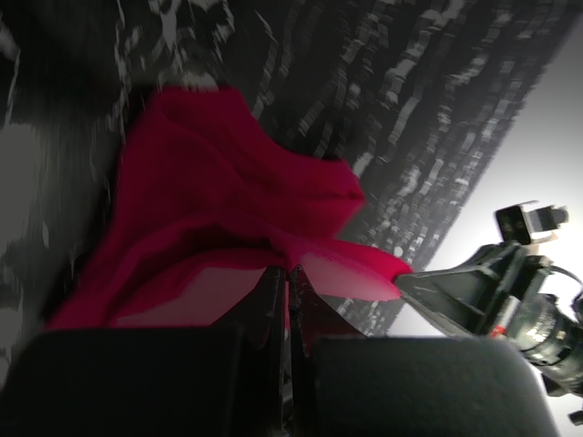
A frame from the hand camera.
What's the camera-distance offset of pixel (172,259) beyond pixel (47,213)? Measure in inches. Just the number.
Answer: 1.1
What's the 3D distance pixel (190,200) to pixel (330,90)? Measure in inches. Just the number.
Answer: 5.3
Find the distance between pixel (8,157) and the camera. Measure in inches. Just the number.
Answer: 6.3
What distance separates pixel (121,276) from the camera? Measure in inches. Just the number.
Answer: 8.1
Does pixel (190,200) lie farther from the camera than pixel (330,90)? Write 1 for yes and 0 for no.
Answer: 0
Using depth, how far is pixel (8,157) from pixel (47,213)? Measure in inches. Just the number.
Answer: 1.4
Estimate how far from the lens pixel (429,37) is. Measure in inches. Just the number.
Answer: 12.5
